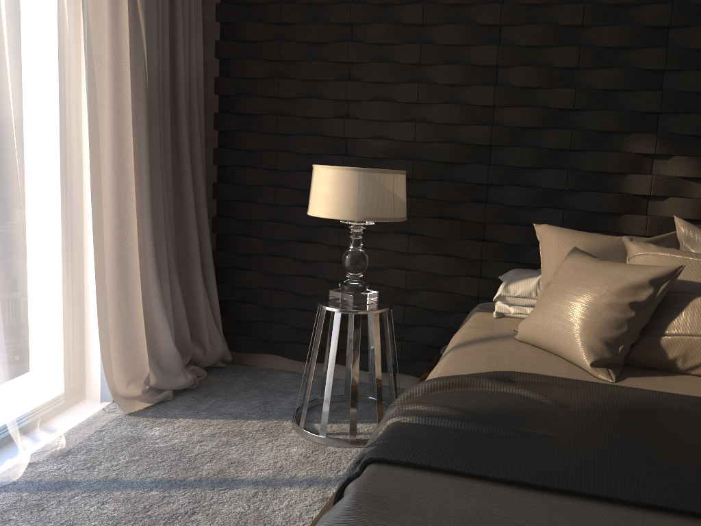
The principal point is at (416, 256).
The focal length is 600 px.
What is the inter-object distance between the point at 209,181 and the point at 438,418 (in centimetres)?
258

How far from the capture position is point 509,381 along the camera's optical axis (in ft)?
5.91

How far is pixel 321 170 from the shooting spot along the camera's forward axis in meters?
2.64

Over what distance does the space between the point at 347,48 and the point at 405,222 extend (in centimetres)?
97

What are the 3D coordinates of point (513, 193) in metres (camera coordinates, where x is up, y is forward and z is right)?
(0.33, 3.10, 0.50)

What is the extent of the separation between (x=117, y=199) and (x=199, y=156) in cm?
74

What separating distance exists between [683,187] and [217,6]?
2.67 meters

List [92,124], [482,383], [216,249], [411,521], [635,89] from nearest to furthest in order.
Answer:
1. [411,521]
2. [482,383]
3. [92,124]
4. [635,89]
5. [216,249]

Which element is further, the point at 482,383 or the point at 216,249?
the point at 216,249

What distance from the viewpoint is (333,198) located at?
2.60m

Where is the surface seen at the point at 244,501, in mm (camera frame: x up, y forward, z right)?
(-896, 2213, -636)

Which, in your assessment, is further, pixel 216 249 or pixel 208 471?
pixel 216 249

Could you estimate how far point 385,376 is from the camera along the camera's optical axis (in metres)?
3.48

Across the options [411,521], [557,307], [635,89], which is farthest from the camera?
[635,89]

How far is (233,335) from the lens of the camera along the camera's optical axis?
3.59m

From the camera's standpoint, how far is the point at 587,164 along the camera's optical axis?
3.01 m

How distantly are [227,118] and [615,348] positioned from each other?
252cm

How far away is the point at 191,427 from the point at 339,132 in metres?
1.67

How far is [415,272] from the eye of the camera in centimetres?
328

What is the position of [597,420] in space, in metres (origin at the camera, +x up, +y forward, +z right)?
(-0.42, 1.56, 0.47)

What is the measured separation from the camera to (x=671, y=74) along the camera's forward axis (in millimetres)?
2885

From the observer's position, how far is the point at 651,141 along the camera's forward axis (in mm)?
2907

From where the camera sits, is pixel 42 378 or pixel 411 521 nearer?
pixel 411 521
